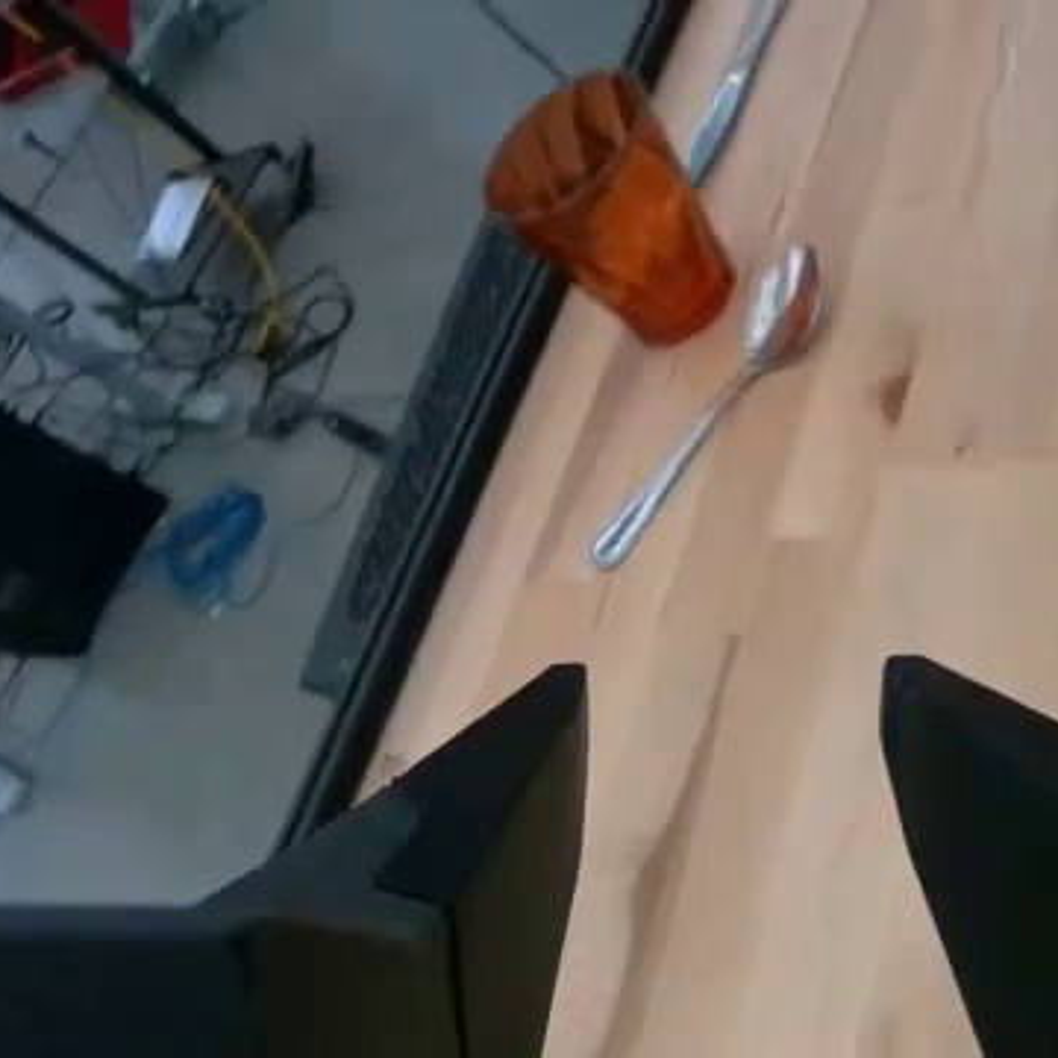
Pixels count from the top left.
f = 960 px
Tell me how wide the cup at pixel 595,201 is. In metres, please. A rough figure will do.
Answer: 0.08
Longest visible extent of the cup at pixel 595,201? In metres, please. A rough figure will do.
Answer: 0.13
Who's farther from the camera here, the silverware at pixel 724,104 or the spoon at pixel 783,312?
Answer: silverware
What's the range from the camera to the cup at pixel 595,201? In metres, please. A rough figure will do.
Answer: 0.43
